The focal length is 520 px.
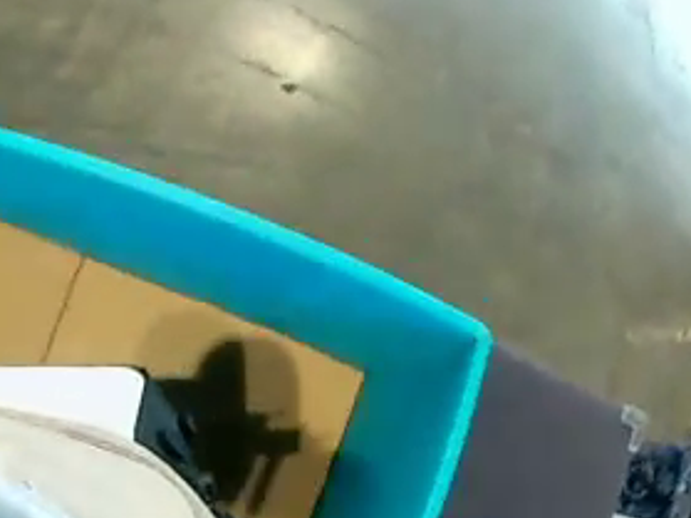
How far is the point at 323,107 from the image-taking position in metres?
1.327

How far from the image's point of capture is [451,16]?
5.270ft

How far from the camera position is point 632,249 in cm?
167.2

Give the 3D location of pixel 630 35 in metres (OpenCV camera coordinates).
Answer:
(1.384, -1.100, 2.058)

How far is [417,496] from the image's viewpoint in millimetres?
234

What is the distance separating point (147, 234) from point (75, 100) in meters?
1.071

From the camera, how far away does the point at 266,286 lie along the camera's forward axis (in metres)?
0.275

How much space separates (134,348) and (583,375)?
57.54 inches

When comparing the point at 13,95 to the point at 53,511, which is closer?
the point at 53,511

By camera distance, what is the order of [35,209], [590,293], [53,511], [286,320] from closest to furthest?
[53,511], [35,209], [286,320], [590,293]

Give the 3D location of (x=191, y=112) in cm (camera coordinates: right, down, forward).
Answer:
(-35.4, -36.4, 119.5)

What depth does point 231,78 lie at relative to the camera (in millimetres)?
1256

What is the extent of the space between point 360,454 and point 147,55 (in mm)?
1198

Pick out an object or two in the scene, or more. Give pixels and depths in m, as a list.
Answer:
- teal box (404, 420): 0.282 m

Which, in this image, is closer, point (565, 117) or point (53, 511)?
point (53, 511)

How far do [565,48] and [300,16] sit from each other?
3.538 ft

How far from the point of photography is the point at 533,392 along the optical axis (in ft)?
1.405

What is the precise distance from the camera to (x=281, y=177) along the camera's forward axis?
1.235 meters
